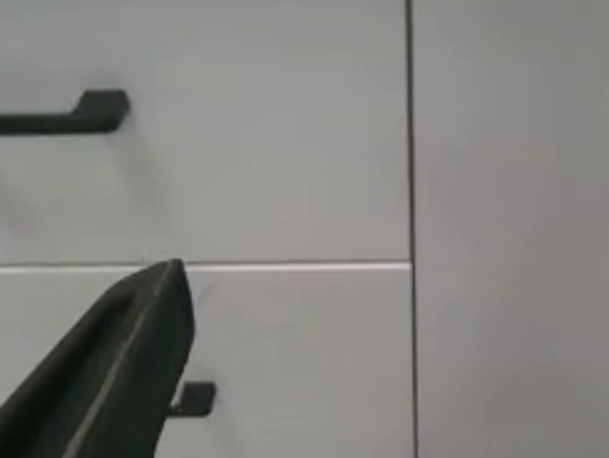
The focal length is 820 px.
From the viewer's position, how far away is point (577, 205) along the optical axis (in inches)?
16.37

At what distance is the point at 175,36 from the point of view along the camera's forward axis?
37.2 cm

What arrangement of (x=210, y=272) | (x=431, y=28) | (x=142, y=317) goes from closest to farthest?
(x=142, y=317), (x=431, y=28), (x=210, y=272)

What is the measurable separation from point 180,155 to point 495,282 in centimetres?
18.6

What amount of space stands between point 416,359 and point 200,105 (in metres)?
0.217

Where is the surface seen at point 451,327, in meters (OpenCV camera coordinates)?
(0.088, 0.060, 0.487)

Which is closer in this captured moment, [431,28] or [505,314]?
[431,28]

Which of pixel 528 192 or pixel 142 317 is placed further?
pixel 528 192

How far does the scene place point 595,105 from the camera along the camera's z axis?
375 millimetres

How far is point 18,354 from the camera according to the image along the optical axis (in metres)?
0.525

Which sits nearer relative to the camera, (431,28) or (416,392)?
(431,28)

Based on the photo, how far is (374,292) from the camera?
0.470m

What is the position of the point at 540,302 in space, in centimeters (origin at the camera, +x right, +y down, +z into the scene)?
(13.9, 4.3, 46.7)

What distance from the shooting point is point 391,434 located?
22.29 inches

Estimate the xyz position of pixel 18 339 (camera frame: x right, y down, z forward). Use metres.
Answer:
(-0.171, 0.069, 0.516)

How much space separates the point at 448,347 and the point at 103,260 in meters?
0.209

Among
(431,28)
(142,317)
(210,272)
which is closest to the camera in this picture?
(142,317)

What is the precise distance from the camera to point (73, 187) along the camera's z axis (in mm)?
433

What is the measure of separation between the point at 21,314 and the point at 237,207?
0.158 metres

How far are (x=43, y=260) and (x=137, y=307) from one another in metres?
0.374

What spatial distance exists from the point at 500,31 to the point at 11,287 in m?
0.306

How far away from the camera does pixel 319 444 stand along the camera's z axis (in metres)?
0.580

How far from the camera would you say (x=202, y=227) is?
1.460ft
